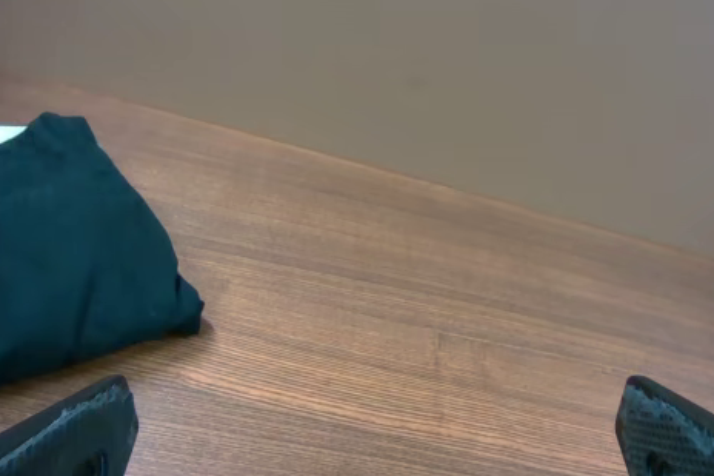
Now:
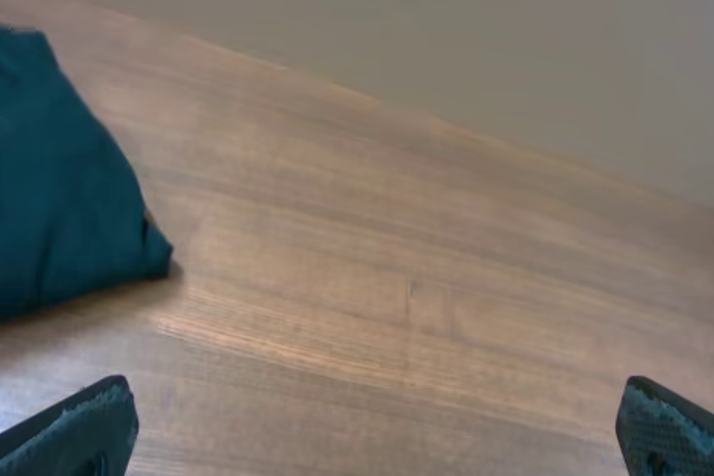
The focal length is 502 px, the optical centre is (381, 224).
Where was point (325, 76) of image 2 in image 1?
[340, 153]
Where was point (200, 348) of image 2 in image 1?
[232, 402]
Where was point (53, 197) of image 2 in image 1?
[93, 253]
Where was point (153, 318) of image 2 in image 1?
[184, 373]
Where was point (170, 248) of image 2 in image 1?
[201, 303]
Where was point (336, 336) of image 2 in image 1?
[367, 388]
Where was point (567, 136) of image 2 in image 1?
[577, 197]
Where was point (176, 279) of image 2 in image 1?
[206, 336]
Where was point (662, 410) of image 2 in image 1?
on the gripper
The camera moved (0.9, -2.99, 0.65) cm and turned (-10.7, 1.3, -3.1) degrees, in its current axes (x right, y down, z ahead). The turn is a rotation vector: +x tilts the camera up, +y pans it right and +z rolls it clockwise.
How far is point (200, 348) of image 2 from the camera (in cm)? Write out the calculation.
In image 1: (232, 402)
Lens distortion: small
With the camera's turn undone = (232, 402) rotated by (10.7, -1.3, 3.1) degrees = (220, 295)
Parallax in y = 295 - 348 = -53 px
Pixels from centre = 295 - 224 = 71 px
Depth = (focal length * move down - pixels from centre * move ahead) / parallax = (502 * (-2.99) - 71 * 0.65) / (-53) = (-1500.98 - 46.15) / (-53) = -1547.13 / (-53) = 29.2 cm
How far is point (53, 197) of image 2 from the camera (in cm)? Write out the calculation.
In image 1: (93, 253)
Lens distortion: small
With the camera's turn undone = (93, 253) rotated by (10.7, -1.3, 3.1) degrees = (76, 142)
Parallax in y = 142 - 197 = -55 px
Pixels from centre = 142 - 224 = -82 px
Depth = (focal length * move down - pixels from centre * move ahead) / parallax = (502 * (-2.99) - (-82) * 0.65) / (-55) = (-1500.98 - (-53.3)) / (-55) = -1447.68 / (-55) = 26.3 cm
